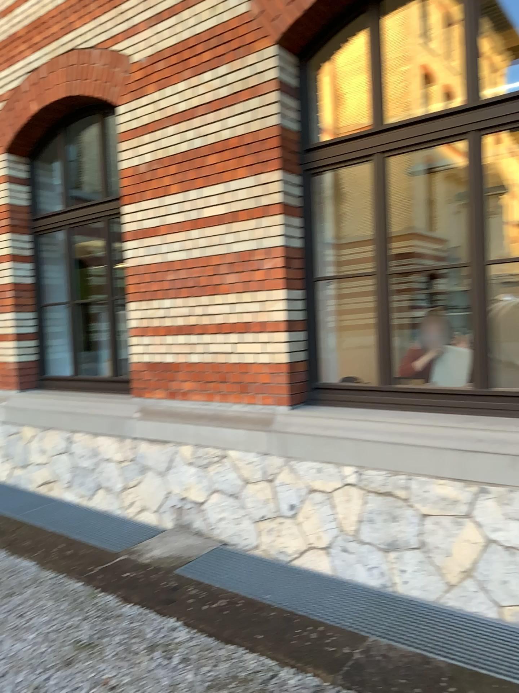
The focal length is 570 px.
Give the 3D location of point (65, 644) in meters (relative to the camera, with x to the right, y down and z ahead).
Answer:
(-0.95, 1.50, 2.82)

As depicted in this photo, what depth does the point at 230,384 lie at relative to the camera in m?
4.09

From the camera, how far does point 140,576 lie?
11.4ft

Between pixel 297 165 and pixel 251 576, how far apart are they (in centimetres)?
264

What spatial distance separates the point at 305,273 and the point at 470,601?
2.17 m

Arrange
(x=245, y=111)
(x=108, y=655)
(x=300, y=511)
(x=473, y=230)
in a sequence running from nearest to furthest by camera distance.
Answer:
(x=108, y=655), (x=473, y=230), (x=300, y=511), (x=245, y=111)

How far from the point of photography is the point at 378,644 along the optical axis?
269cm

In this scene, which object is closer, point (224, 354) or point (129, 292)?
point (224, 354)

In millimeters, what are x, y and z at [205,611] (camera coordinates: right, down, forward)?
(-282, 1450, 3051)

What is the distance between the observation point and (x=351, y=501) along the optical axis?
3414 mm

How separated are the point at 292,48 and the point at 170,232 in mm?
1533

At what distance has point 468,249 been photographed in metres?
3.31

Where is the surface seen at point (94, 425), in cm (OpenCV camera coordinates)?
(-139, 73, 486)

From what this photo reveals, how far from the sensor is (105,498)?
4738 mm

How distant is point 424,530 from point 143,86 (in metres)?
3.79

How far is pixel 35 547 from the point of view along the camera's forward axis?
3.90 m

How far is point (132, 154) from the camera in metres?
4.57

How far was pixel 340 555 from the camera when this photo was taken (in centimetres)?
345

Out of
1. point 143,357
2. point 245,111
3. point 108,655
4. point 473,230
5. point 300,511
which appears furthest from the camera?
point 143,357

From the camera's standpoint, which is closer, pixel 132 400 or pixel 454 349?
pixel 454 349

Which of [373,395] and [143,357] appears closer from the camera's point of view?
[373,395]

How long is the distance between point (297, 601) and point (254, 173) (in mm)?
2655

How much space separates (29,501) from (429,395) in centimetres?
336
